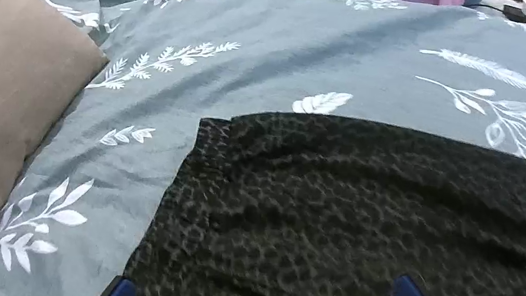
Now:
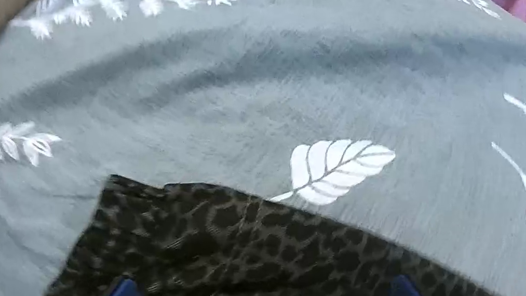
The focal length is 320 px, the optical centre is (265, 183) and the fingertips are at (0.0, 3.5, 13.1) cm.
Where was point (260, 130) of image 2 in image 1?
[272, 99]
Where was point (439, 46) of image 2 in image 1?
[362, 37]
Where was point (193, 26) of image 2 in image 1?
[219, 61]
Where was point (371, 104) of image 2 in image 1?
[329, 76]
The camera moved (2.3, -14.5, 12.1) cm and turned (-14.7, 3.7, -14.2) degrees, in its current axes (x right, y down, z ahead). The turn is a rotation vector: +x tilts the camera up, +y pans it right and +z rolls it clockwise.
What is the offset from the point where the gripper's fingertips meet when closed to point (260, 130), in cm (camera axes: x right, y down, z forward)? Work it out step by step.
Match in image 1: (272, 99)
Lens distortion: small
With the camera's turn undone = (272, 99) rotated by (14.7, -3.7, 14.2) degrees = (285, 6)
Disparity in y = 6 − 130 = -124 px
Pixels from centre = 6 − 183 = -177 px
Depth = (focal length × move down − pixels from centre × move ahead) / disparity = (320 × (-14.5) − (-177) × 12.1) / (-124) = (-4640 − (-2141.7)) / (-124) = -2498.3 / (-124) = 20.1 cm
Right of the camera = (x − centre x) × depth / focal length = (260 − 265) × 20.1 / 320 = -0.3 cm
Down from the camera = (y − centre y) × depth / focal length = (130 − 183) × 20.1 / 320 = -3.3 cm
From the fingertips = (right, down, depth) − fingertips = (-0.3, -3.3, 20.1) − (0.0, 3.5, 13.1) = (-0.3, -6.8, 7.0) cm
Would closing now pinch that exact spot? no
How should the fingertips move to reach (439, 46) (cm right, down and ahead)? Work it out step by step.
Match in image 1: (362, 37)
Lens distortion: large, but it has little effect on this depth
With the camera's turn undone = (362, 37) rotated by (14.7, -3.7, 14.2) degrees = (401, -40)
Disparity in y = -40 − 46 = -86 px
Pixels from centre = -40 − 183 = -223 px
Depth = (focal length × move down − pixels from centre × move ahead) / disparity = (320 × (-14.5) − (-223) × 12.1) / (-86) = (-4640 − (-2698.3)) / (-86) = -1941.7 / (-86) = 22.6 cm
Right of the camera ≈ 14.8 cm
Down from the camera ≈ -11.7 cm
From the fingertips = (right, down, depth) − fingertips = (14.8, -11.7, 22.6) − (0.0, 3.5, 13.1) = (14.8, -15.2, 9.5) cm
Would closing now pinch that exact spot? no
